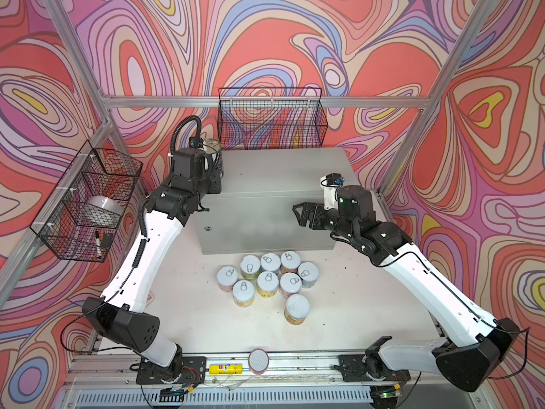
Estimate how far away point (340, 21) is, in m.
0.775
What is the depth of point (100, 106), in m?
0.900
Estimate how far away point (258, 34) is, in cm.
78.9
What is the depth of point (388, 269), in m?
0.497
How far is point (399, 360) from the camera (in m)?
0.592
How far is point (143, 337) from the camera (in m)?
0.447
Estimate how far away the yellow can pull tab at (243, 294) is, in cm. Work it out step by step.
True size ≈ 9.4 cm
Opposite edges: (243, 279), (243, 308)
Size in pixels = 308 − 279 = 29 px
Focal length ≈ 250 px
Distance from the camera = focal length × true size / size in pixels = 250 × 9.4 / 29 = 81.0 cm
